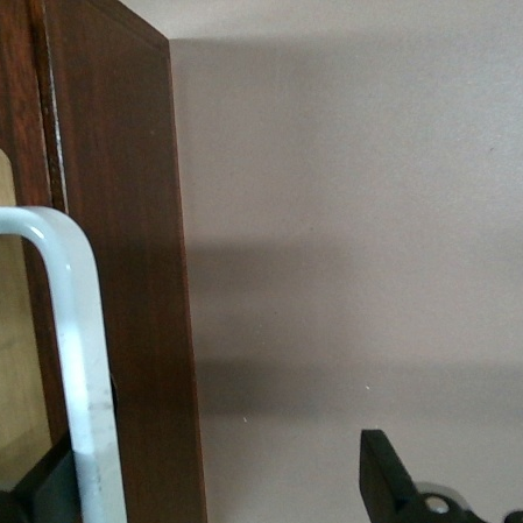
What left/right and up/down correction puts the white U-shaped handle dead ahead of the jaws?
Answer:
Left 41 mm and up 78 mm.
